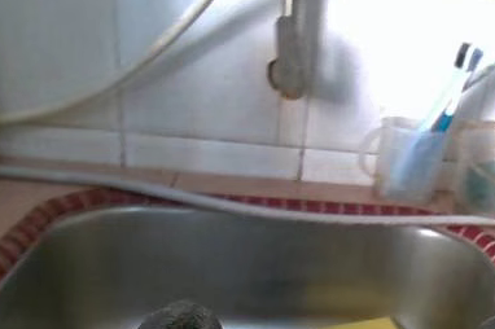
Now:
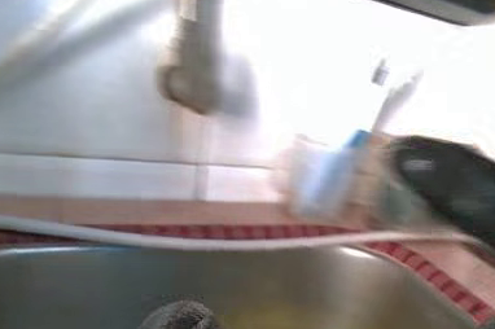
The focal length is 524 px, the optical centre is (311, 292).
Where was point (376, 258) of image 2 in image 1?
[451, 240]
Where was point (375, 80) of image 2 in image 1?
[458, 65]
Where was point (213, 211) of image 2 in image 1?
[306, 189]
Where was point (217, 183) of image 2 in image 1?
[313, 164]
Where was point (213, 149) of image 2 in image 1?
[310, 134]
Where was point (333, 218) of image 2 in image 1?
[419, 201]
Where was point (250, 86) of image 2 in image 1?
[350, 75]
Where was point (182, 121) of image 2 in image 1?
[284, 108]
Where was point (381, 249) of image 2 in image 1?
[462, 233]
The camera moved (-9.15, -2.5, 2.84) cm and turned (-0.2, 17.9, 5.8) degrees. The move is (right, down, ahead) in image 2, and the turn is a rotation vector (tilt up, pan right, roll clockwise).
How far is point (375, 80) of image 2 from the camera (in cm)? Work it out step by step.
Match in image 1: (458, 65)
Lens distortion: small
With the camera's turn undone = (458, 65) rotated by (0.2, -17.9, -5.8) degrees = (268, 65)
Parallax in x = 268 − 375 = -107 px
Pixels from centre = 268 − 311 = -43 px
Depth = (focal length × move right − pixels from centre × move ahead) / parallax = (524 × (-9.15) − (-43) × 2.84) / (-107) = (-4794.6 − (-122.12)) / (-107) = -4672.48 / (-107) = 43.7 cm
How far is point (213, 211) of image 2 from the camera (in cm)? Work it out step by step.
Match in image 1: (306, 189)
Lens distortion: small
With the camera's turn undone = (306, 189) rotated by (0.2, -17.9, -5.8) degrees = (125, 191)
Parallax in x = 125 − 213 = -88 px
Pixels from centre = 125 − 311 = -186 px
Depth = (focal length × move right − pixels from centre × move ahead) / parallax = (524 × (-9.15) − (-186) × 2.84) / (-88) = (-4794.6 − (-528.24)) / (-88) = -4266.36 / (-88) = 48.5 cm
